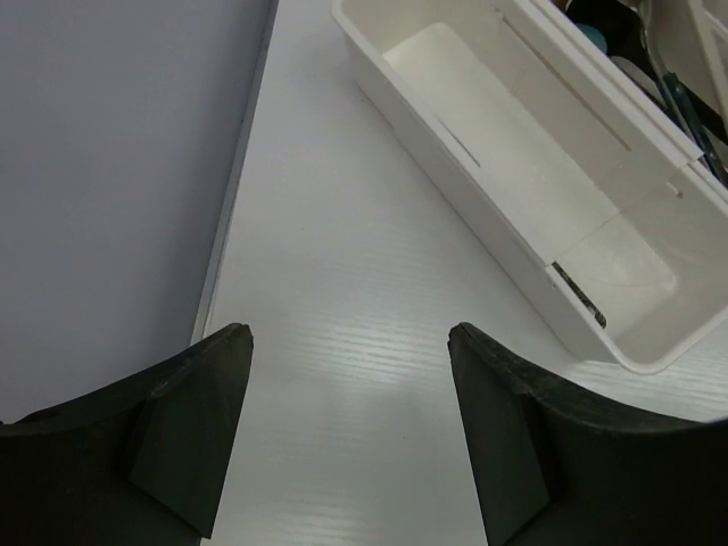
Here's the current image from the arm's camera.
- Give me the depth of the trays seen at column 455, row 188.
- 268 mm
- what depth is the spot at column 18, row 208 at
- 302 mm
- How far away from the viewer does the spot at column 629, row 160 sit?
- 252 mm
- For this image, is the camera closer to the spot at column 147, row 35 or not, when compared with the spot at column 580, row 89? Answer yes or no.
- no
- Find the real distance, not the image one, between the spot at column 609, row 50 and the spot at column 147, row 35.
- 327 mm
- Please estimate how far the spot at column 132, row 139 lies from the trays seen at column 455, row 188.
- 224 mm
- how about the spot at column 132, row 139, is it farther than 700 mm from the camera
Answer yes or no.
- no
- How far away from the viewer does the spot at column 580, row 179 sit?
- 289 mm
